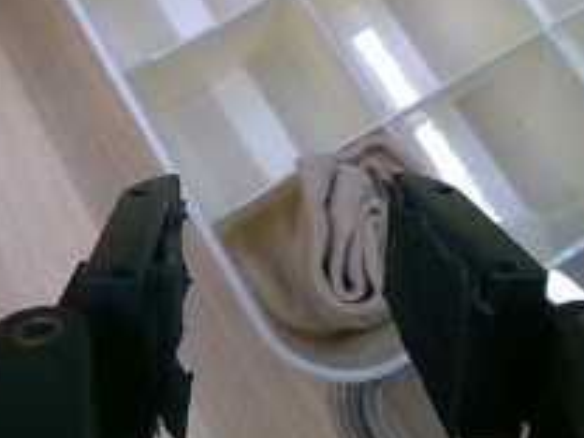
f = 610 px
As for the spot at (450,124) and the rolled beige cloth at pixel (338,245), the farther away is the spot at (450,124).
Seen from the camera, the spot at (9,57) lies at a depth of 245 millimeters.
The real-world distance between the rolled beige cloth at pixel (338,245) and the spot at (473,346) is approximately 105 millimeters.
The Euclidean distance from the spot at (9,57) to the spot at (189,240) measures 110 millimeters.
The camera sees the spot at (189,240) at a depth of 239 millimeters.
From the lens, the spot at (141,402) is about 74 millimeters away.
